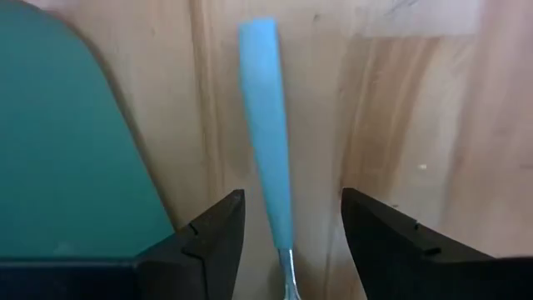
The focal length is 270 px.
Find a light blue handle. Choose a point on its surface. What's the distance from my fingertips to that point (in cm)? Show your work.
Where the fingertips would meet: at (293, 199), depth ≈ 11.0 cm
Light blue handle: at (265, 117), depth ≈ 10.0 cm
Ahead = object depth - fingertip depth = 10.0 - 11.0 = -1.0 cm
Right of the fingertips ≈ -1.1 cm
Down from the fingertips ≈ -3.2 cm
Distance = √(ahead² + right² + down²) = √((-1.0)² + (-1.1)² + (-3.2)²) = 3.5 cm
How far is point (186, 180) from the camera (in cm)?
12.3
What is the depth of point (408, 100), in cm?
9.7
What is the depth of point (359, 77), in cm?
9.7
